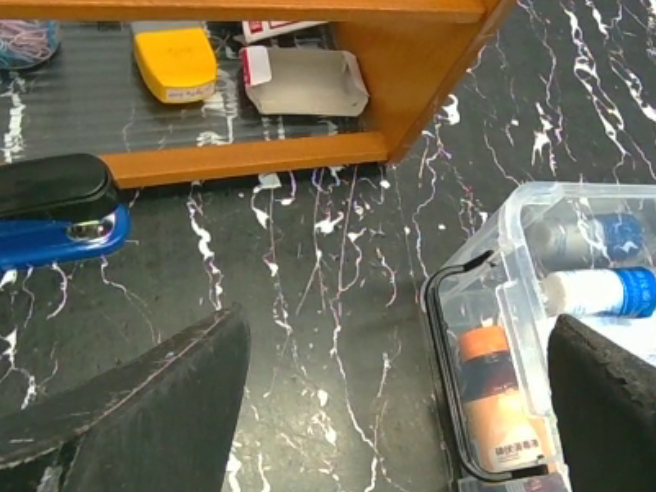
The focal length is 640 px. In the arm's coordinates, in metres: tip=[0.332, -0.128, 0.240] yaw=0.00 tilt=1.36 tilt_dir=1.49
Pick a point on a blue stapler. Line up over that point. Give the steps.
Blue stapler: pixel (30, 213)
Where the gripper would land: (234, 466)
Gap right in the picture ≈ -0.116 m
Gap up in the picture ≈ 0.099 m
Picture right, in the arm's axes = (cos(yaw), sin(yaw)) = (cos(0.00), sin(0.00)) = (1.000, 0.000)
Picture up, in the arm's axes = (-sin(yaw), cos(yaw)) = (0.000, 1.000)
Move = gap right × picture right + gap up × picture up = -0.116 × (1.000, 0.000) + 0.099 × (0.000, 1.000) = (-0.116, 0.099) m
Target = tip + move = (0.332, -0.128) + (-0.116, 0.099) = (0.216, -0.029) m
Length of the move = √((-0.116)² + 0.099²) = 0.153 m
Lined up already (within 0.02 m)? 0.153 ≥ 0.02, so no
